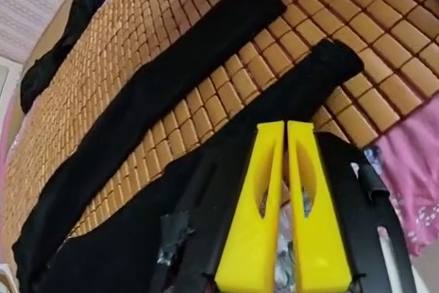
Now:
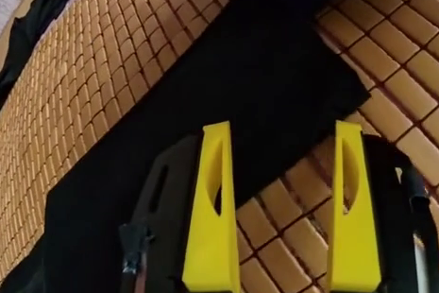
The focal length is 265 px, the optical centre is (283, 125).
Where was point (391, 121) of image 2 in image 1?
[296, 18]
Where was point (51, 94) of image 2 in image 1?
[108, 43]
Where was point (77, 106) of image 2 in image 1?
[128, 44]
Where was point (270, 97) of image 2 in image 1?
[237, 14]
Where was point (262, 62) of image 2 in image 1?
out of view
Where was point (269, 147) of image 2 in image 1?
[232, 37]
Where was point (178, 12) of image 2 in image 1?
out of view
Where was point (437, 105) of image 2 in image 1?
[323, 7]
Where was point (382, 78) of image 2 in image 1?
out of view
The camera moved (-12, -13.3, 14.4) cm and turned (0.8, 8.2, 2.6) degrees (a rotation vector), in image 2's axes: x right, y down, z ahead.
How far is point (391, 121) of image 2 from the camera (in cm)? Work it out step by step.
In image 1: (296, 18)
Lens distortion: too large to triangulate
Depth ≈ 19.3 cm
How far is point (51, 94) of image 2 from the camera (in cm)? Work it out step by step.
In image 1: (108, 43)
Lens distortion: too large to triangulate
Depth ≈ 41.0 cm
